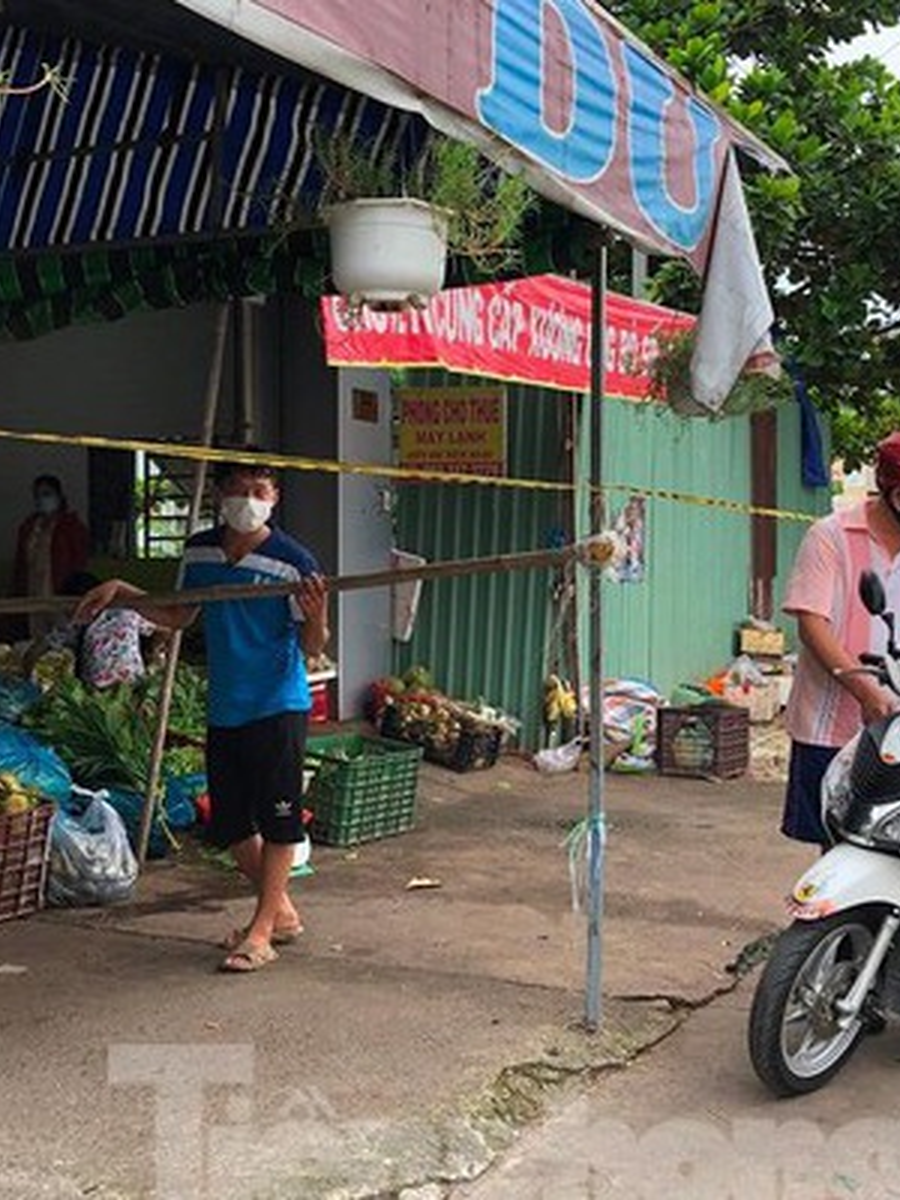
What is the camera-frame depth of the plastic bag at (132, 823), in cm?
635.9
